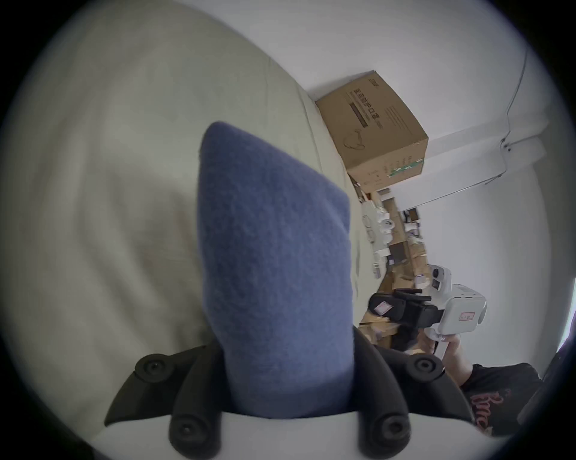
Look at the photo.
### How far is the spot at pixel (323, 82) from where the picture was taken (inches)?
31.5 in

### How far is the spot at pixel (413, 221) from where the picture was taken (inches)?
92.2 in

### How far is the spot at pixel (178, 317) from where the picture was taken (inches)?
4.0 in

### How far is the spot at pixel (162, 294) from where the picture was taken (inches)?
3.9 in

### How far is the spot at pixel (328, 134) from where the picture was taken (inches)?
32.0 in

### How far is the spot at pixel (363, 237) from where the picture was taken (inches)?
26.8 in

